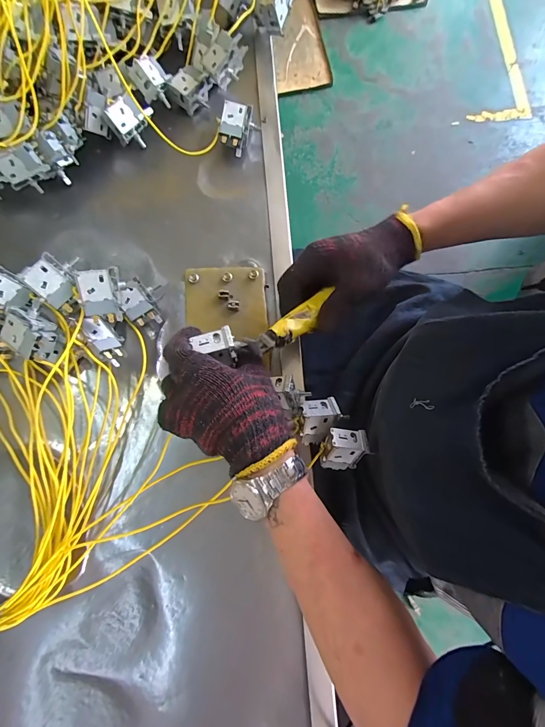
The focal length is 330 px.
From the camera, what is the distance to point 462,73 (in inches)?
52.49

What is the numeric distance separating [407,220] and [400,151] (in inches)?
51.03

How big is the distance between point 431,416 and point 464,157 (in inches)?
57.39

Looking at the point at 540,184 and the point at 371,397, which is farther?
the point at 371,397

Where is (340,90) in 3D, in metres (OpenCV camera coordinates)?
(0.279, -1.115, 1.353)

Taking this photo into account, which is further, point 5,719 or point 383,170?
point 383,170

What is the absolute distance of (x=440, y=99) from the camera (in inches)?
52.29

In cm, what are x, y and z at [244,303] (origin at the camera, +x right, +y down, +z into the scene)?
(-3.4, -7.4, 40.4)

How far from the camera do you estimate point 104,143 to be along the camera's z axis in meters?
0.449

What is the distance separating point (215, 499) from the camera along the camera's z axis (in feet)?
1.109

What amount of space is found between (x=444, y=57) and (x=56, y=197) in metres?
1.695

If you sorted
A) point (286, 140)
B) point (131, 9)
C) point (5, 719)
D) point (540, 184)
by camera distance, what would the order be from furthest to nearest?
point (286, 140) > point (131, 9) > point (5, 719) > point (540, 184)

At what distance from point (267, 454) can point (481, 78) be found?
1806 millimetres

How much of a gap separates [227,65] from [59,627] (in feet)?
2.216

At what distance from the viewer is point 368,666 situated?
0.732 feet

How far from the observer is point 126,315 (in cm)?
37.6

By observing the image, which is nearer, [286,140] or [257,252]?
[257,252]

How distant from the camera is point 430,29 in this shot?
1390 mm

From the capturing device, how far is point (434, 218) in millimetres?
308

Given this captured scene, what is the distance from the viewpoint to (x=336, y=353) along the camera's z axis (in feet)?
1.572

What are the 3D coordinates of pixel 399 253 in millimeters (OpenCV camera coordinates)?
(120, -103, 310)

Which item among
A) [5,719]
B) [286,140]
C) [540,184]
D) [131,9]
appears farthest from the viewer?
[286,140]

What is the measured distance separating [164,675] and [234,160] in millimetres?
608
